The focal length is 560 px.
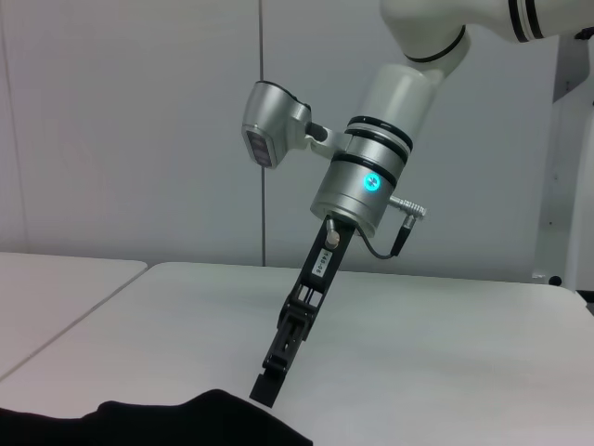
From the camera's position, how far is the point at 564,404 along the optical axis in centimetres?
47.1

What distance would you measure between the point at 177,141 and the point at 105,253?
0.701 ft

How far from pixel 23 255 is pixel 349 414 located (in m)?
0.608

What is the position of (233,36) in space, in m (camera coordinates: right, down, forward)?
(-0.077, -0.254, 0.764)

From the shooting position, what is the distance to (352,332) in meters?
0.607

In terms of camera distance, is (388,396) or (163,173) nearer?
(388,396)

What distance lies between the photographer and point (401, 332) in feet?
1.988

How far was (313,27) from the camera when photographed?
2.446 feet

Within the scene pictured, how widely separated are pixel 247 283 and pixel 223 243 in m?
0.119

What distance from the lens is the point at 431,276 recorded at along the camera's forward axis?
0.804 meters

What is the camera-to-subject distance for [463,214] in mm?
781

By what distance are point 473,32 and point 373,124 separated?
0.379m

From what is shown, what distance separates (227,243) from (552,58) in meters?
0.502

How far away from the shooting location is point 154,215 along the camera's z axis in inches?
33.41

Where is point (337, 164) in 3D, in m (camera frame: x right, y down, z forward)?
(0.035, -0.046, 0.428)

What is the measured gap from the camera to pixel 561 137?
131.6 cm

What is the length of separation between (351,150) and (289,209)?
1.300 ft

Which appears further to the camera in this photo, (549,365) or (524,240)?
(524,240)

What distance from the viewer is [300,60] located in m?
0.759

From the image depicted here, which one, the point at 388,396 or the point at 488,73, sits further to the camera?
the point at 488,73

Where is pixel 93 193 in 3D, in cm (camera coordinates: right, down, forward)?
(-29.6, -4.8, 85.3)
